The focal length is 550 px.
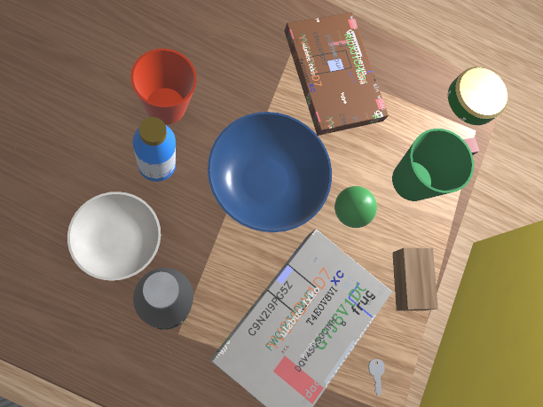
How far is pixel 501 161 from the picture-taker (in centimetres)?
158.5

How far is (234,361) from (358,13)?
1268mm

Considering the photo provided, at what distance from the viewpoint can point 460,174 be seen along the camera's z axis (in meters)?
0.727

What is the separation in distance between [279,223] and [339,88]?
0.714ft

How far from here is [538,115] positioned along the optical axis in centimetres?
164.3

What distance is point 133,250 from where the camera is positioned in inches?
27.83

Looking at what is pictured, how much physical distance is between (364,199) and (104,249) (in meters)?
0.337

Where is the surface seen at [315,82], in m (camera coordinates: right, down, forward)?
(0.063, -0.174, 0.780)

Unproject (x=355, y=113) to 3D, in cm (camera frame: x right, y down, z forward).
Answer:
(11.9, -12.8, 77.8)

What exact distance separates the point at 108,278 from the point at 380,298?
33.4 centimetres

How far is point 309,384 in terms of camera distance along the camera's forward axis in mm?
659

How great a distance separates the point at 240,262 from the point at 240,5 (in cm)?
38.5

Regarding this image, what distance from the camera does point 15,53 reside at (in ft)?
2.448

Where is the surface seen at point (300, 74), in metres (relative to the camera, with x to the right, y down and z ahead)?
(0.042, -0.188, 0.793)

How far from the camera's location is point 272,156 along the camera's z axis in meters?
0.764

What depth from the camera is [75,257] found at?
2.197ft

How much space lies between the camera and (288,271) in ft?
2.253

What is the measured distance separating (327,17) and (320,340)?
46.3 cm
